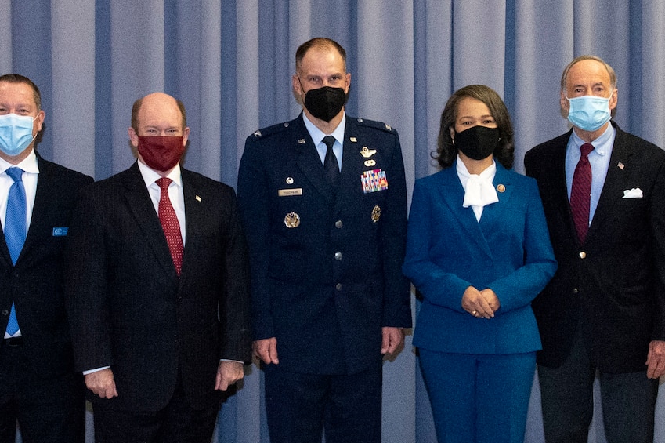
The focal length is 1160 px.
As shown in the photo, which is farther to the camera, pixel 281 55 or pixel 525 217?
pixel 281 55

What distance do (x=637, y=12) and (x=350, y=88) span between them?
1.22 meters

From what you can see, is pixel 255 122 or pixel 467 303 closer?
pixel 467 303

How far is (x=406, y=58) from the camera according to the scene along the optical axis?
15.4 feet

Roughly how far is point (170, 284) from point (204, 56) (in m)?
1.52

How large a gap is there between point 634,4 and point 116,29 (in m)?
2.12

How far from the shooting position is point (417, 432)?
4801mm

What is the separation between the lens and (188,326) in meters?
3.43

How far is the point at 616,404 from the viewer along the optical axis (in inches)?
148

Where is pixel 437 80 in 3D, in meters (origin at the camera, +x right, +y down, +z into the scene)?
(0.42, -0.57, 4.71)

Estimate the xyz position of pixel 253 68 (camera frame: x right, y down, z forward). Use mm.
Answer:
(-322, -616, 4693)

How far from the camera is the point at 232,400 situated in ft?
15.5

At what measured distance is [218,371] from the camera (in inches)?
139

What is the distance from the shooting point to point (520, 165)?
479 cm

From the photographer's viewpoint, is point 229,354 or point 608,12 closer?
point 229,354

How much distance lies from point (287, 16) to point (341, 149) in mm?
1271

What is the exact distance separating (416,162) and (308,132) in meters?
1.09

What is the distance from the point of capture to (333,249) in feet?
11.9

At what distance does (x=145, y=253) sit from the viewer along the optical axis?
3409mm

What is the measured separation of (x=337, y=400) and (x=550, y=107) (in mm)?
1754

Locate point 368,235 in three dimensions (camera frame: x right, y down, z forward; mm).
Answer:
(111, 45, 3654)
